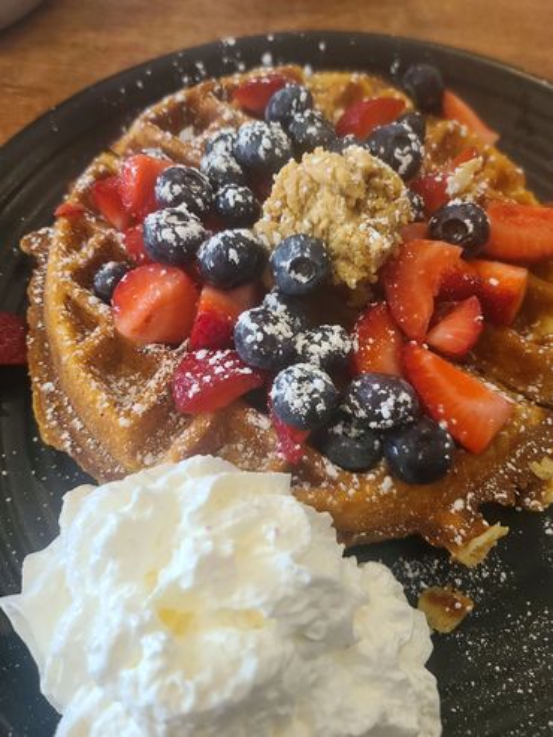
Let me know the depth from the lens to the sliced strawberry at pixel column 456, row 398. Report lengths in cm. 27.7 cm.
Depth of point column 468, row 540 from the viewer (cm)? 28.4 cm.
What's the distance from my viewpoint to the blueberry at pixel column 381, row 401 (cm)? 26.6 cm.
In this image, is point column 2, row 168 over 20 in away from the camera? No.
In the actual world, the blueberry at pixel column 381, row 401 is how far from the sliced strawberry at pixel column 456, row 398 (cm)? 2.0 cm.
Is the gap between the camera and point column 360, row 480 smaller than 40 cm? Yes.
